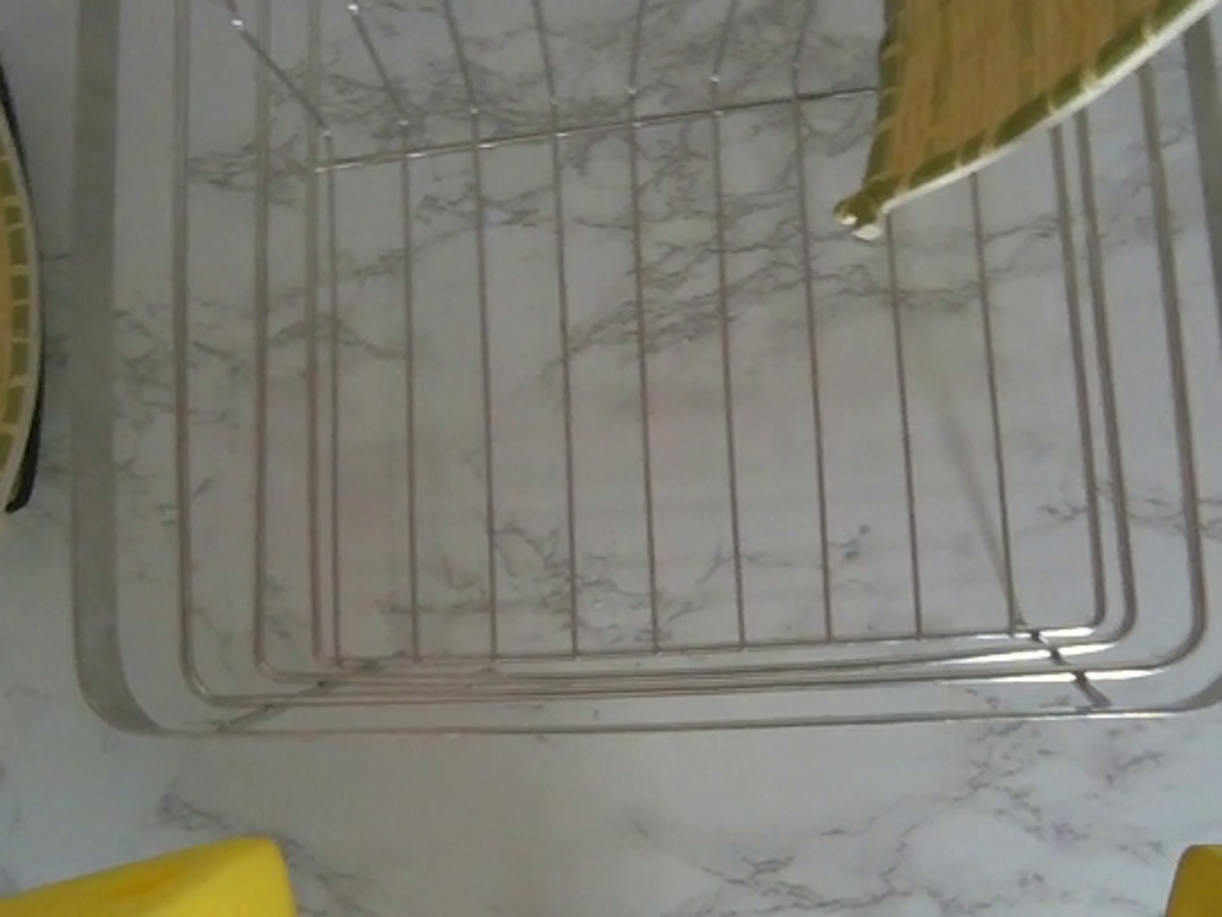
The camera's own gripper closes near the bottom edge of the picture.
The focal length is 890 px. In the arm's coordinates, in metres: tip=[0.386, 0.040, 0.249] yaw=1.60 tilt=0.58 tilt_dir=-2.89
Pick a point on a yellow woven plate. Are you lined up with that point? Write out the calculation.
Yellow woven plate: pixel (978, 66)
Going straight down, the gripper lands at: (827, 728)
Offset right in the image ≈ 0.052 m
Offset up in the image ≈ 0.199 m
Image right, in the arm's axes = (cos(yaw), sin(yaw)) = (cos(1.60), sin(1.60)) = (-0.029, 1.000)
Image up, in the arm's axes = (-sin(yaw), cos(yaw)) = (-1.000, -0.029)
Move = offset right × image right + offset up × image up = 0.052 × (-0.029, 1.000) + 0.199 × (-1.000, -0.029) = (-0.201, 0.046) m
Goal = tip + move = (0.386, 0.040) + (-0.201, 0.046) = (0.185, 0.086) m
Distance to move = √((-0.201)² + 0.046²) = 0.206 m
Lined up (within 0.02 m)? 0.206 ≥ 0.02, so no
